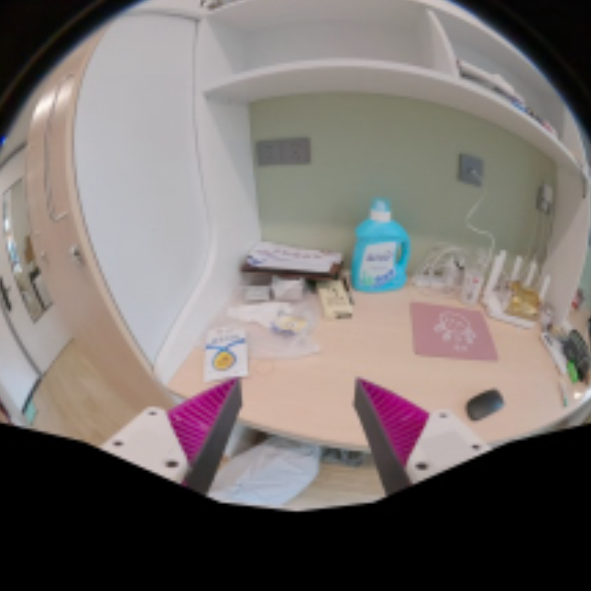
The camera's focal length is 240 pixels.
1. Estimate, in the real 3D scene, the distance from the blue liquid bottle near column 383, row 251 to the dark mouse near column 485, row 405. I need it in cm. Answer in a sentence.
The distance of the blue liquid bottle near column 383, row 251 from the dark mouse near column 485, row 405 is about 48.4 cm.
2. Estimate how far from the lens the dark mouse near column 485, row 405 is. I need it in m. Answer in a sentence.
The distance from the camera to the dark mouse near column 485, row 405 is 0.330 m.
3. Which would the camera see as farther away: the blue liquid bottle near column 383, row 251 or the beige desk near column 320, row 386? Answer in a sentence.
Of the blue liquid bottle near column 383, row 251 and the beige desk near column 320, row 386, the one with the larger depth is the blue liquid bottle.
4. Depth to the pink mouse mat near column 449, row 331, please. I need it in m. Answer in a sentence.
Looking through the camera, the pink mouse mat near column 449, row 331 is about 0.544 m away.
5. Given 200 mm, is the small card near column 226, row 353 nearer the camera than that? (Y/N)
N.
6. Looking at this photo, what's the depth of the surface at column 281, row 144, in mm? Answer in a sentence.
The distance between the lens and the surface at column 281, row 144 is 647 mm.
